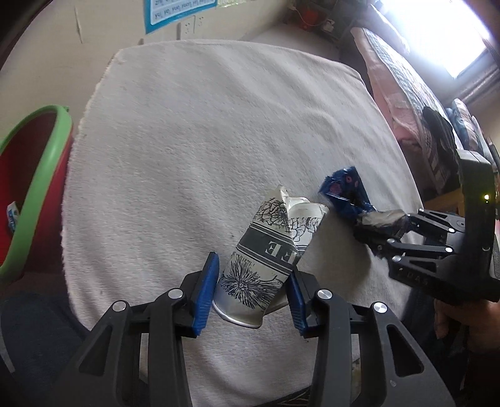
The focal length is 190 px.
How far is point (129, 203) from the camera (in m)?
0.150
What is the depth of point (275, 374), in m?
0.142
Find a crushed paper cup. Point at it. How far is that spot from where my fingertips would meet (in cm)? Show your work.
Where the fingertips would meet: at (250, 261), depth ≈ 13.1 cm
Crushed paper cup: at (283, 226), depth ≈ 10.2 cm
Ahead = object depth - fingertip depth = 10.2 - 13.1 = -2.9 cm
Right of the fingertips ≈ 1.8 cm
Down from the fingertips ≈ -2.6 cm
Distance = √(ahead² + right² + down²) = √((-2.9)² + 1.8² + (-2.6)²) = 4.3 cm
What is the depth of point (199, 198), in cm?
17.0
